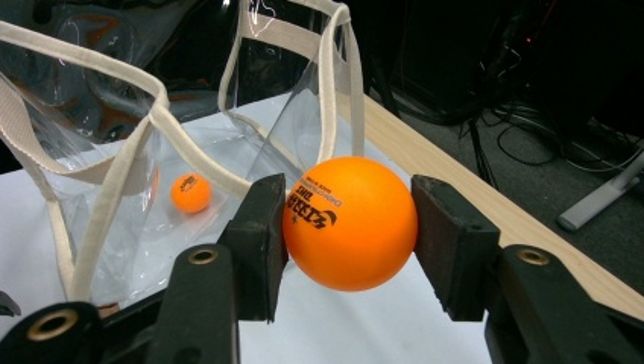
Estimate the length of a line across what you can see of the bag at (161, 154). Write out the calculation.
Physical size ≈ 30.1 cm
Edges: (24, 168), (361, 136)
Apparent size = √((361 − 24)² + (168 − 136)²) = 339 px
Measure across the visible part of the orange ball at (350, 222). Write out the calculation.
Physical size ≈ 3.8 cm
Edges: (350, 156), (350, 290)
Apparent size = 290 − 156 = 134 px
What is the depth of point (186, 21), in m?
0.312
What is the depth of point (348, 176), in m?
0.092
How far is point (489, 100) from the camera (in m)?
1.611
